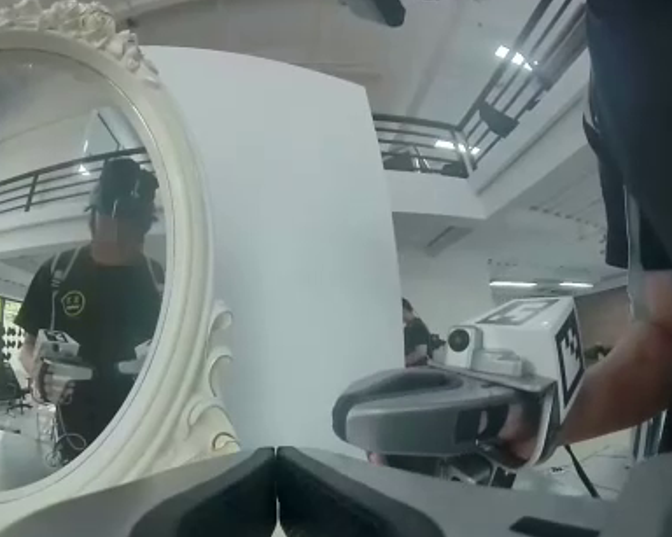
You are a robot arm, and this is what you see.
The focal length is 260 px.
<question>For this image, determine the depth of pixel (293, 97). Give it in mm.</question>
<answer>874</answer>
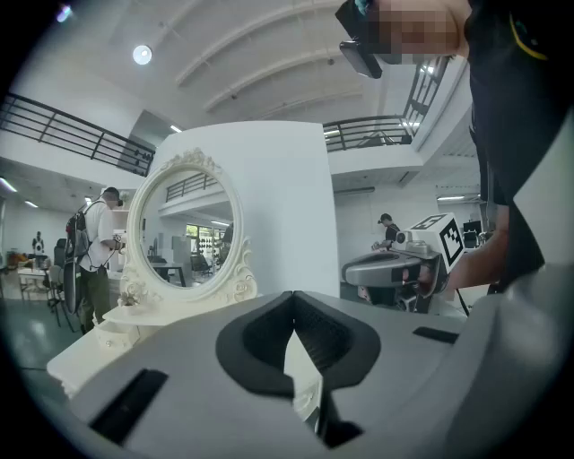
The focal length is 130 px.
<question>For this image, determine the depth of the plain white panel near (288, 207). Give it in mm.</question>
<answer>902</answer>
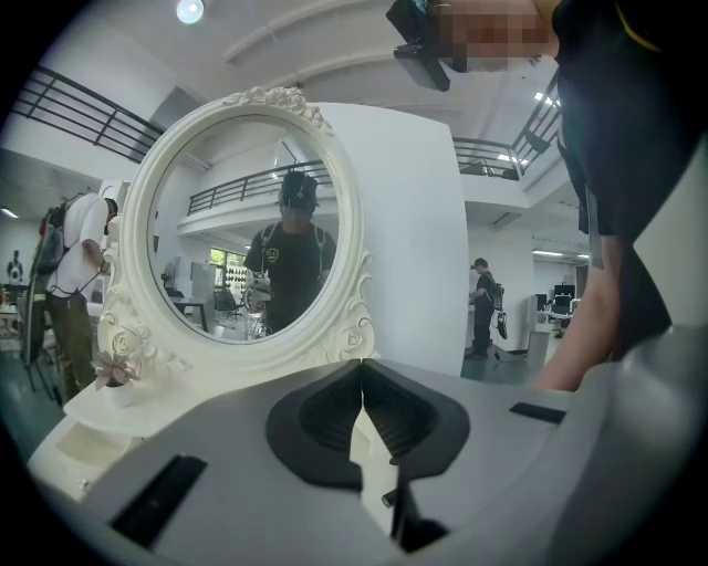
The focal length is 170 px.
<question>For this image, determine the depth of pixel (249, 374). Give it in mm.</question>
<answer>285</answer>
